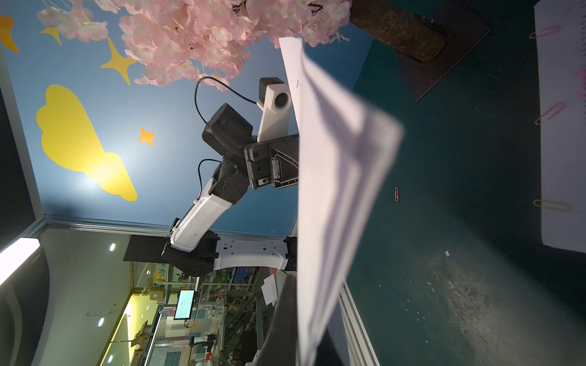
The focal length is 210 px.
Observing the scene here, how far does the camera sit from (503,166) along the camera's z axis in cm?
28.5

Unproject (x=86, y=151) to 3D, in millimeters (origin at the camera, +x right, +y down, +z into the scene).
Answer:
(-680, -58, 674)

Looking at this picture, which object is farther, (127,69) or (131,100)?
(131,100)

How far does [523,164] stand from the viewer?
0.871ft

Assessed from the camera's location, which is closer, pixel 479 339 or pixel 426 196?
pixel 479 339

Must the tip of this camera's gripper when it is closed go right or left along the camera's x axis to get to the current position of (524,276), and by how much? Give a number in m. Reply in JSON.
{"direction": "right", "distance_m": 0.279}

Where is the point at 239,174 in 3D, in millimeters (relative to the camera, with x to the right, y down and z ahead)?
(-98, 5, 377)

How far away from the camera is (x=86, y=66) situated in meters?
0.57

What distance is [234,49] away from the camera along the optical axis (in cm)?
32.0

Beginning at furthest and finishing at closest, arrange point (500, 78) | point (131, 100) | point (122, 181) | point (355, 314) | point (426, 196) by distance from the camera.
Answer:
point (122, 181)
point (131, 100)
point (355, 314)
point (426, 196)
point (500, 78)

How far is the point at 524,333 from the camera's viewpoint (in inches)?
9.53

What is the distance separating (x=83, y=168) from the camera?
69.8 cm

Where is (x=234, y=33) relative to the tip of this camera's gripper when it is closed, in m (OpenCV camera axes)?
(-0.082, -0.227, 0.188)

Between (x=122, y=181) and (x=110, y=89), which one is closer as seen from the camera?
(x=110, y=89)

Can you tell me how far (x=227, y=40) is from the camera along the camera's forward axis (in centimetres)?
29.5

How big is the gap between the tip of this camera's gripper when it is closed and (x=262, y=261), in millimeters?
520

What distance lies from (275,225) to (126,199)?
610mm

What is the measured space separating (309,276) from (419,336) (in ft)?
1.35

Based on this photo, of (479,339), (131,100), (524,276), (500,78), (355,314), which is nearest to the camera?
(524,276)

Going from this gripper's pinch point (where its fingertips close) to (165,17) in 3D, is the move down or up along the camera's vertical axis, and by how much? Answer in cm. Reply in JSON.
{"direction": "up", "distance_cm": 23.2}

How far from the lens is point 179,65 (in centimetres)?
30.9

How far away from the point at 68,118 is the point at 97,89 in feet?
0.43

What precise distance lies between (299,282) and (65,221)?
1.09 m

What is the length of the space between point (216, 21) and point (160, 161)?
2.030ft

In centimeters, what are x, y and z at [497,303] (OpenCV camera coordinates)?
(26.6, 16.2, 26.8)

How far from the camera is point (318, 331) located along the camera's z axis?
0.207ft

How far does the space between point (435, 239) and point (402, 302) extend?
0.14 meters
